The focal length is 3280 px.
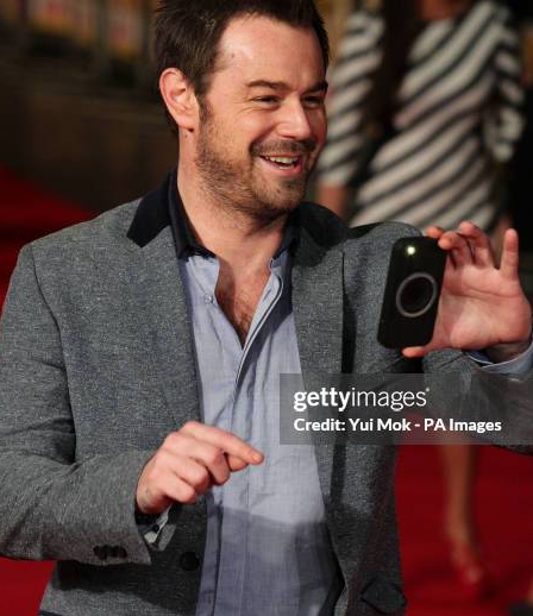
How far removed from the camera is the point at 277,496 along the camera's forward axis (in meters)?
4.10

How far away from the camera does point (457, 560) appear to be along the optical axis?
30.0ft

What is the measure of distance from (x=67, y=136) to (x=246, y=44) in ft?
46.4

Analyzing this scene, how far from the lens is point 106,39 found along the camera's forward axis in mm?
18521

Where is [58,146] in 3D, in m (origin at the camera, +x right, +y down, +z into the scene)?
(-1.15, -0.90, 18.24)

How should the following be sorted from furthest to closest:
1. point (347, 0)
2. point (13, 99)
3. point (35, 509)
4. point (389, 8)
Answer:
point (13, 99) → point (347, 0) → point (389, 8) → point (35, 509)

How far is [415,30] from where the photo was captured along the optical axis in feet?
29.3

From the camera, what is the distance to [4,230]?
1598 centimetres

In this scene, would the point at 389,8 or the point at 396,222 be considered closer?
the point at 396,222

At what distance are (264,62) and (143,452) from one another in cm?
62

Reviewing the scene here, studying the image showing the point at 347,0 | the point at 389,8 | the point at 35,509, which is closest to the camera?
the point at 35,509

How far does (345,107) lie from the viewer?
8.90m

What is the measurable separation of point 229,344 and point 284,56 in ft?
1.25

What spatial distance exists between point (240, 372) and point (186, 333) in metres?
0.09

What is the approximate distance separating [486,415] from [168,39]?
0.66 metres

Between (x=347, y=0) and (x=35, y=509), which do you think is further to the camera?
(x=347, y=0)

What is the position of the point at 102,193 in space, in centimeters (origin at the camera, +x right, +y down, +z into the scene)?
(-85, -60, 1706)

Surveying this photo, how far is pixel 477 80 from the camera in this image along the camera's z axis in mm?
8974

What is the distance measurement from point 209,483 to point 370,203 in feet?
18.8

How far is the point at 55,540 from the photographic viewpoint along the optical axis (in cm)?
384

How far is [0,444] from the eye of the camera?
156 inches

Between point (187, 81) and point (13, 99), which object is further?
point (13, 99)

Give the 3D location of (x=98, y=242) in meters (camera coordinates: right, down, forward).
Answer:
(-0.22, -0.09, 4.29)
